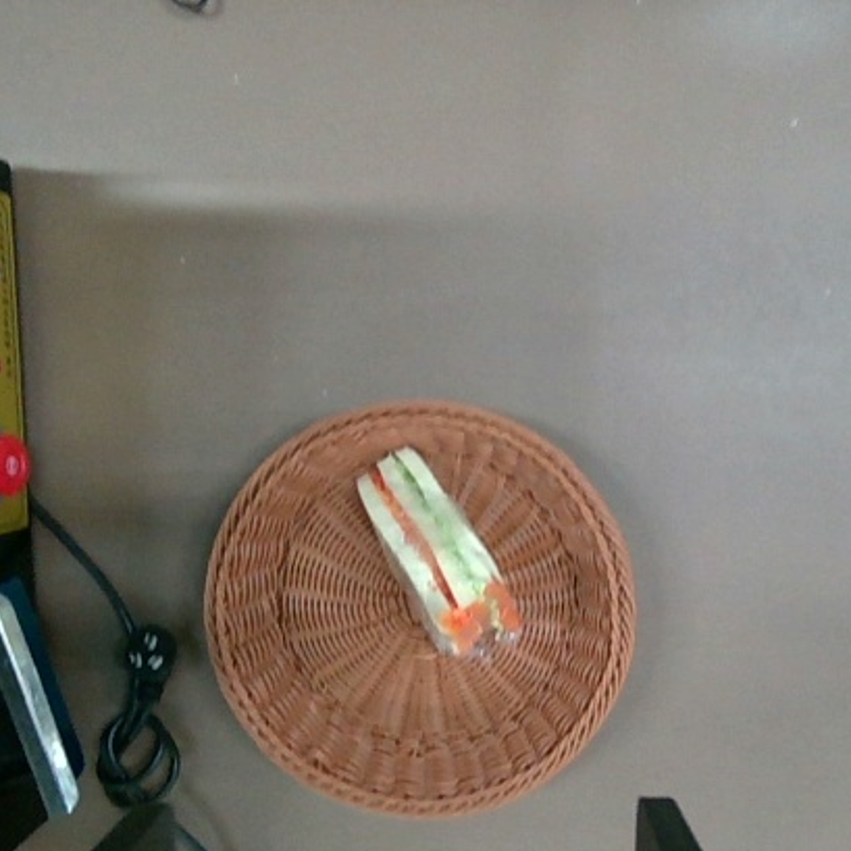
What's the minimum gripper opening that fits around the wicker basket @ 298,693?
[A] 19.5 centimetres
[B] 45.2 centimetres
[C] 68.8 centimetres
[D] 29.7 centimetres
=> [D]
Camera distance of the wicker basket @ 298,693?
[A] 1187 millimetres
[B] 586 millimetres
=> [B]
